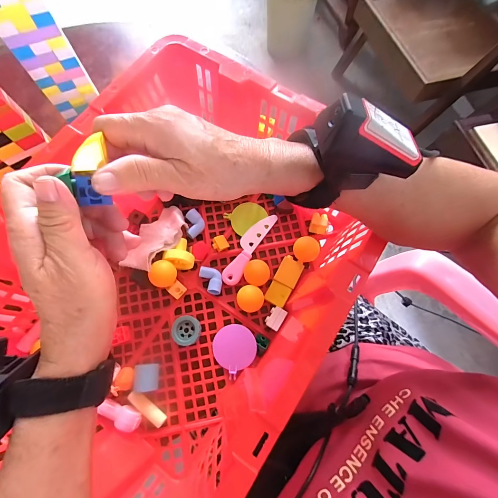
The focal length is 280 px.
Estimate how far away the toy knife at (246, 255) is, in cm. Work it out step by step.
Edges: (270, 215), (226, 285)
Real span across the view ≈ 12.2 cm
Span in pixels = √((270 − 226)² + (285 − 215)²) = 83 px
Distance from the camera = focal length × real span ÷ span in pixels = 280 × 12.2 ÷ 83 = 41.2 cm
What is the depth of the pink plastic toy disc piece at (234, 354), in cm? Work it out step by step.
Edges: (219, 329), (250, 365)
Real span across the view ≈ 6.2 cm
Span in pixels = √((250 − 219)² + (365 − 329)²) = 48 px
Distance from the camera = focal length × real span ÷ span in pixels = 280 × 6.2 ÷ 48 = 36.2 cm
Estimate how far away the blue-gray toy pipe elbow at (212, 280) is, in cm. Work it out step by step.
Edges: (211, 267), (211, 294)
Real span across the view ≈ 3.8 cm
Span in pixels = 294 − 267 = 27 px
Distance from the camera = focal length × real span ÷ span in pixels = 280 × 3.8 ÷ 27 = 39.4 cm
